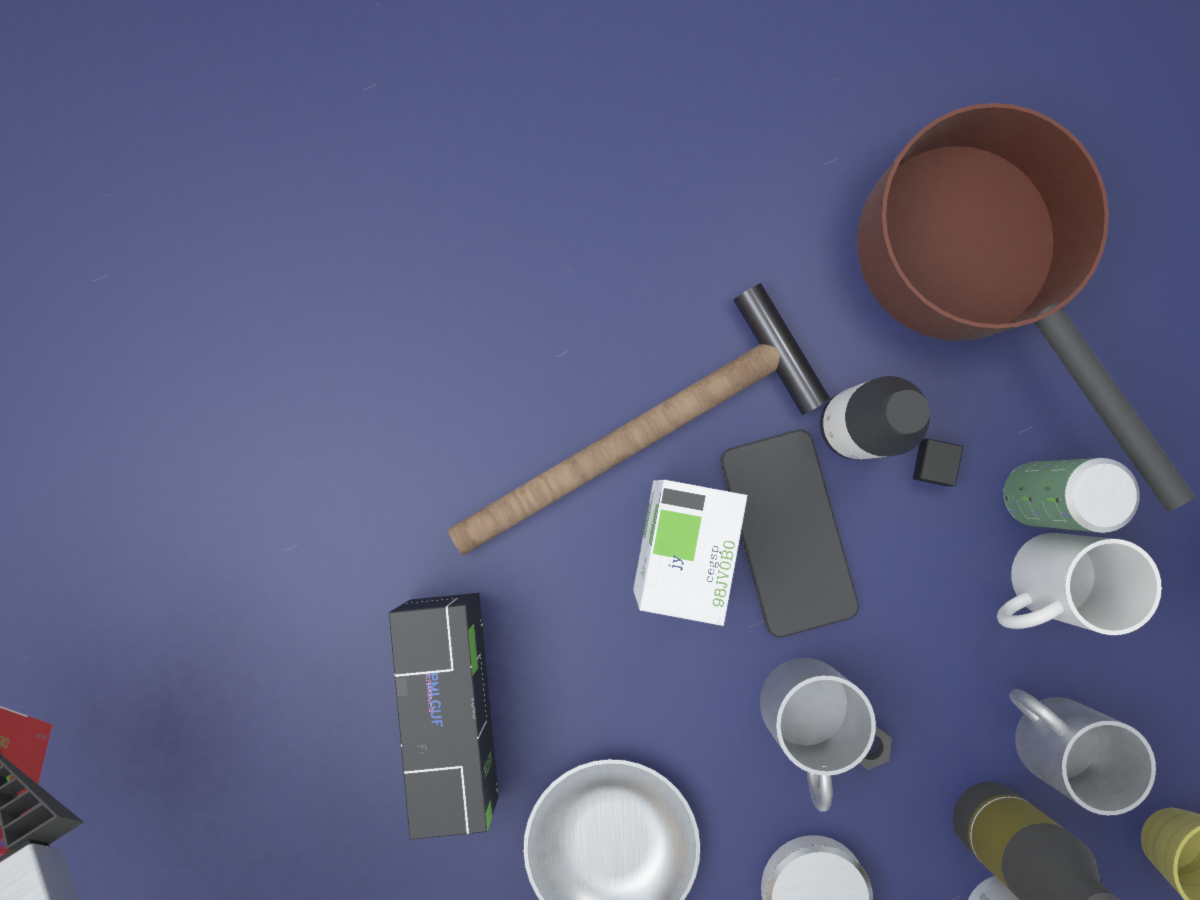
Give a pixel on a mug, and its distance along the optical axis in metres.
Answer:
[1097, 584], 0.935 metres

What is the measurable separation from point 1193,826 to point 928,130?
22.22 inches

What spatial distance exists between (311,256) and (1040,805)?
75.2 cm

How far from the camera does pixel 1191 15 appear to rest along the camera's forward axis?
961 millimetres

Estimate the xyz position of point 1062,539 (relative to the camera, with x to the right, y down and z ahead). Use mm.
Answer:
(360, 70, 894)

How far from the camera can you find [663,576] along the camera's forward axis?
790mm

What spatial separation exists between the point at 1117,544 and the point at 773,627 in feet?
0.878

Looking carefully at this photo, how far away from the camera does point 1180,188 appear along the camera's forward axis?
957 mm

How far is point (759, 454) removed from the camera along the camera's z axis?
0.941 metres

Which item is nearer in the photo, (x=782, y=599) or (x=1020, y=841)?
(x=1020, y=841)

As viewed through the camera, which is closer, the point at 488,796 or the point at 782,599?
the point at 488,796

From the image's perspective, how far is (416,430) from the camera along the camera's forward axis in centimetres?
95.0

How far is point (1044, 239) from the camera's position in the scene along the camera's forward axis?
0.951 m

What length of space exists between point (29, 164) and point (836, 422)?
69.6cm

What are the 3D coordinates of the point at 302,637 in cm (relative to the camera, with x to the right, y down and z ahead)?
(-24.5, 15.4, 94.5)

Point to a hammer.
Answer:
[659, 421]

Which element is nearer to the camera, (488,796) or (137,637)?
(488,796)

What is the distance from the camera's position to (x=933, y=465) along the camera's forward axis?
92.5cm

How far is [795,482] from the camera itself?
94.1 cm
